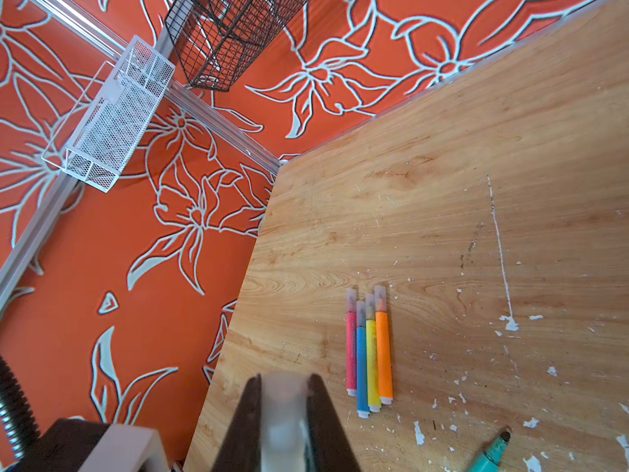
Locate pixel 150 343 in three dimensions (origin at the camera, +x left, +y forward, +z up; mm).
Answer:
(360, 615, -219)

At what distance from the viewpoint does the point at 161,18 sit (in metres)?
0.533

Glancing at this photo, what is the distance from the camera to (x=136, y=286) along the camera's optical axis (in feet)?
1.990

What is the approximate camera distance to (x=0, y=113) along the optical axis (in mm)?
475

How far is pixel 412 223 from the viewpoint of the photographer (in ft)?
1.442

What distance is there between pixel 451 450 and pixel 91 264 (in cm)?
64.9

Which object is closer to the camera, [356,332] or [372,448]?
[372,448]

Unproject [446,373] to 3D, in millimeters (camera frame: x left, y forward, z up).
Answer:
(-137, 331, -135)

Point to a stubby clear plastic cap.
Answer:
(284, 422)

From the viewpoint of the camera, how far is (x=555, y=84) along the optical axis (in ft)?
1.227

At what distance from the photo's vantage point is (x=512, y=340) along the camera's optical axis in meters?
0.303

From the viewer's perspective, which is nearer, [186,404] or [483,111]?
[483,111]

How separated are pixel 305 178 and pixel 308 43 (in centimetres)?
27.2

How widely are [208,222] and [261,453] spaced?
0.723 m

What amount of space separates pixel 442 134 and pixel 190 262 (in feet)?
1.926

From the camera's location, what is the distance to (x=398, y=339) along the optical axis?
0.383 meters

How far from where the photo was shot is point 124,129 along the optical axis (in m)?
0.487

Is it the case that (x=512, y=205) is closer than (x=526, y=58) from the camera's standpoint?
Yes
